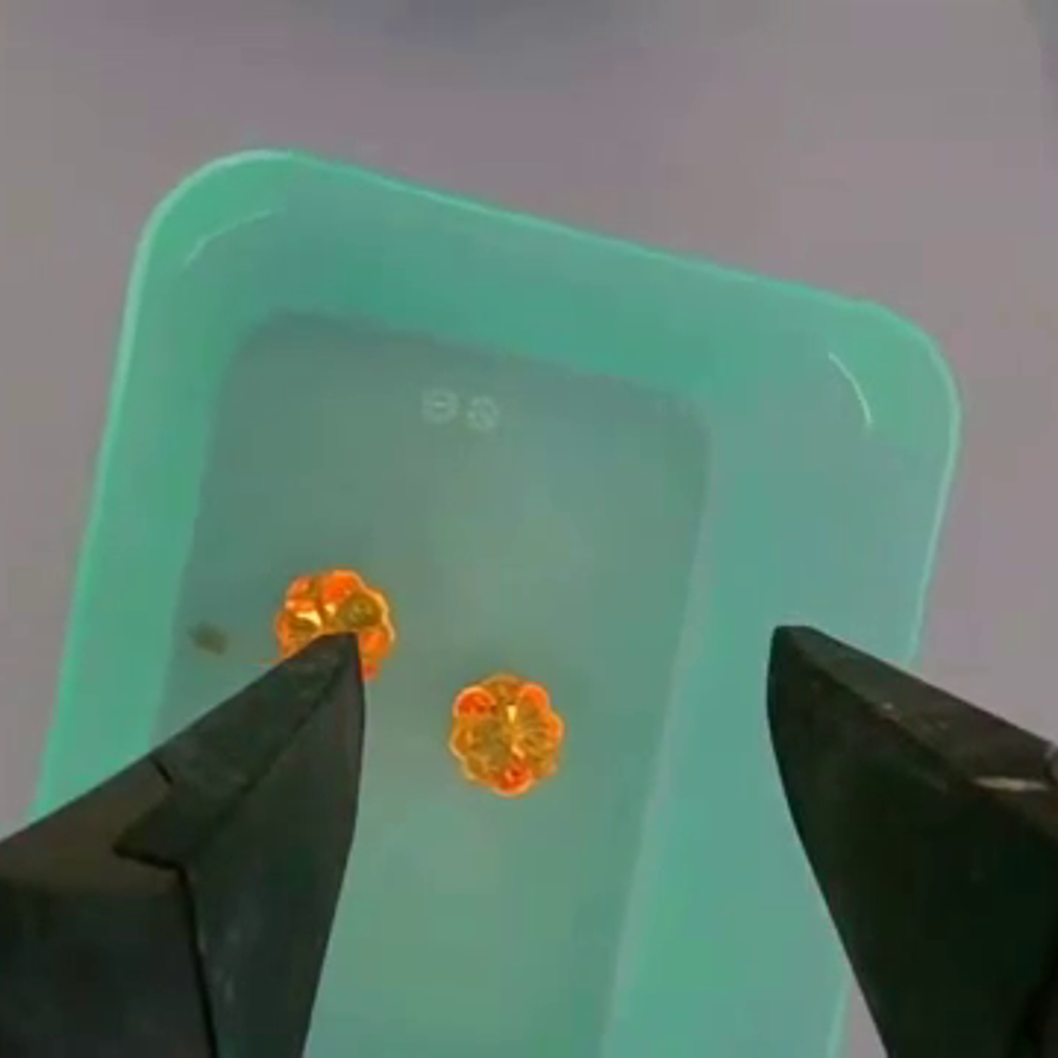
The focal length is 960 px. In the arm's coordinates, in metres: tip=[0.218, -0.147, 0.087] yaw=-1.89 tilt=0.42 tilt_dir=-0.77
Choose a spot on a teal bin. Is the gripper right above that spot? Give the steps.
Teal bin: at (609, 439)
Going straight down, the gripper lands at: (439, 626)
Error right in the image ≈ 0.037 m
Error up in the image ≈ 0.040 m
Image right, in the arm's axes = (cos(yaw), sin(yaw)) = (cos(-1.89), sin(-1.89)) = (-0.314, -0.949)
Image up, in the arm's axes = (-sin(yaw), cos(yaw)) = (0.949, -0.314)
Move = error right × image right + error up × image up = 0.037 × (-0.314, -0.949) + 0.040 × (0.949, -0.314) = (0.026, -0.048) m
New position = tip + move = (0.218, -0.147) + (0.026, -0.048) = (0.244, -0.195) m
Distance to move = √(0.026² + (-0.048)²) = 0.055 m
Lined up (within 0.02 m)? 0.055 ≥ 0.02, so no
